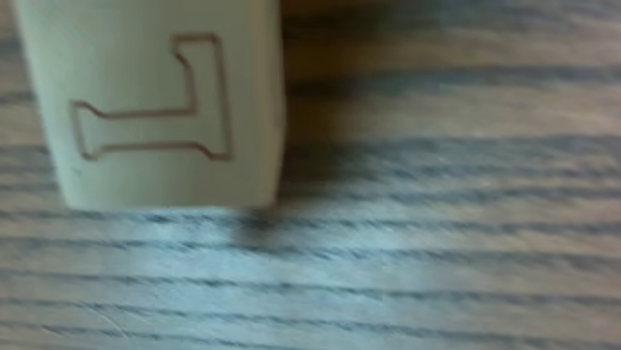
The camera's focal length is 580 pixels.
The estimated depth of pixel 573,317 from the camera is 12 cm.
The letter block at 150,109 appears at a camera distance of 7 cm.
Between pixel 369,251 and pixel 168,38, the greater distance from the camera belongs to pixel 369,251.
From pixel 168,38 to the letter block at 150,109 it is 1 cm.
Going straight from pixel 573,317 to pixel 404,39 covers 6 cm.
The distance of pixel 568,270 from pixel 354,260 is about 4 cm.
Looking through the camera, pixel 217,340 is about 13 cm away.
